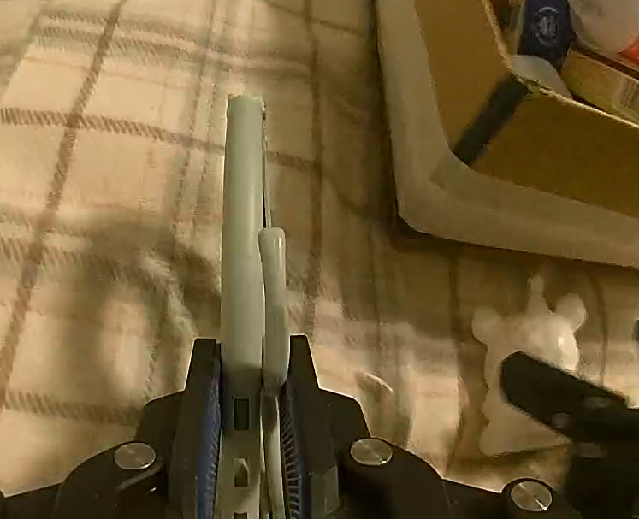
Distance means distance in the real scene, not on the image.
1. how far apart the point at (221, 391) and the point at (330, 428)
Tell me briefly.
I get 0.026 m.
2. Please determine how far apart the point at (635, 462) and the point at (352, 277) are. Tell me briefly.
Looks like 0.122 m.
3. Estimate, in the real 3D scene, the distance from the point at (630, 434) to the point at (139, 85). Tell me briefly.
About 0.207 m, straight-line.
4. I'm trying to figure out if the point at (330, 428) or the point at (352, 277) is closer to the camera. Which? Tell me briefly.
The point at (330, 428) is closest.
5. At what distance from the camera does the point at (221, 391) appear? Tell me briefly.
I'd say 0.101 m.
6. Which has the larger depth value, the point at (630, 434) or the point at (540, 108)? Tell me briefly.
The more distant is the point at (540, 108).
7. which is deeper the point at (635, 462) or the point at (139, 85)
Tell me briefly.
The point at (139, 85) is further away.
